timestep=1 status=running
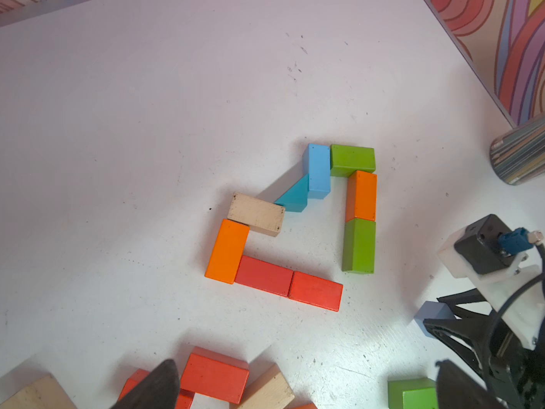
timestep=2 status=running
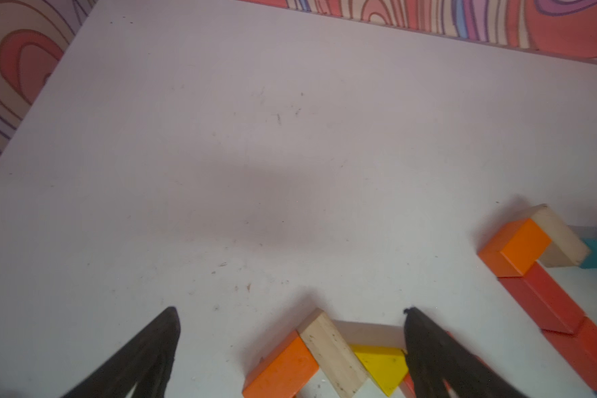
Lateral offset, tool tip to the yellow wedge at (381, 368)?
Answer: 7.9 centimeters right
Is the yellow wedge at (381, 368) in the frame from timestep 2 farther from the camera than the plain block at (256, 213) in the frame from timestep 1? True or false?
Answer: False
